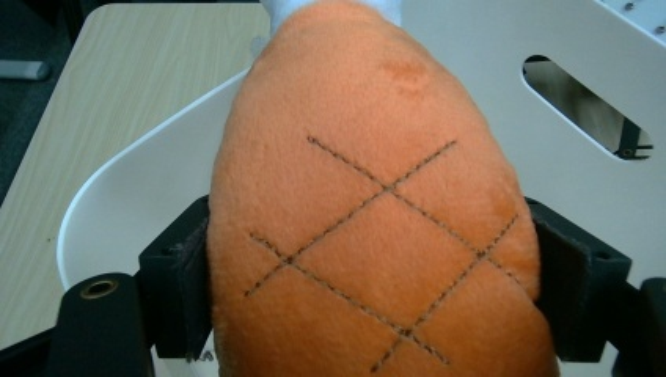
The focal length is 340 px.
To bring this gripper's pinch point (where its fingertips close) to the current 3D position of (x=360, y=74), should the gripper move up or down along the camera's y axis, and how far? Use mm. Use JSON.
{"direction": "up", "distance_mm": 29}

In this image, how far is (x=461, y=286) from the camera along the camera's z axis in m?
0.06

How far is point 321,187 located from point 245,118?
23 millimetres

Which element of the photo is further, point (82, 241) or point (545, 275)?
point (82, 241)

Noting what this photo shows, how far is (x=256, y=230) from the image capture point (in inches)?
2.50

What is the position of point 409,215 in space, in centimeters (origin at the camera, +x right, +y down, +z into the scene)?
(1.4, 0.5, 6.2)

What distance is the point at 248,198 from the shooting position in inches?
2.56

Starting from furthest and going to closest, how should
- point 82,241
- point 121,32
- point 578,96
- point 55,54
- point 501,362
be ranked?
point 55,54 > point 121,32 > point 578,96 > point 82,241 > point 501,362

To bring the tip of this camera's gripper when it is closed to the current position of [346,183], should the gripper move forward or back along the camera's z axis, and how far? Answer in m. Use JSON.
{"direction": "back", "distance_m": 0.049}

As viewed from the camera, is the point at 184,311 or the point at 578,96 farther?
the point at 578,96

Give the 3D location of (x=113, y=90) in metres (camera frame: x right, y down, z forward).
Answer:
(-0.215, -0.096, 0.333)

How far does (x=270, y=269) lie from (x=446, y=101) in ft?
0.16

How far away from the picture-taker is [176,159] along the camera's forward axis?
0.15 metres

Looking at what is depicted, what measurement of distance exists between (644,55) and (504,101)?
0.07 m

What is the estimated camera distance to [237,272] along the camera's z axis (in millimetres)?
64

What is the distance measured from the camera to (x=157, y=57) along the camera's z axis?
347 millimetres

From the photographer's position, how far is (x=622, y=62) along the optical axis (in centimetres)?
16.3

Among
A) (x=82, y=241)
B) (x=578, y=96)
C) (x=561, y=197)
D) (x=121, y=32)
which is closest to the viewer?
(x=82, y=241)

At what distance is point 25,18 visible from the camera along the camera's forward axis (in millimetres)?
1265

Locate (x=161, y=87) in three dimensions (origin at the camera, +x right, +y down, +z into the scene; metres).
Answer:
(-0.168, -0.099, 0.333)

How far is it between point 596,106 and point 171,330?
374mm

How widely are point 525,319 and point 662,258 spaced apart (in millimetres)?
185

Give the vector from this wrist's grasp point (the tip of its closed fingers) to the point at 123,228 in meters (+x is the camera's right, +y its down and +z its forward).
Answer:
(-0.103, 0.011, 0.037)

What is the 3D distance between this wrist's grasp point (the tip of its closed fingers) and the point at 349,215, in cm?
5.1

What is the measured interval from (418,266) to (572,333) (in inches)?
1.42

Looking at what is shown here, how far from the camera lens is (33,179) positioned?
0.30 m

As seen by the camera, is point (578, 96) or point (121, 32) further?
point (121, 32)
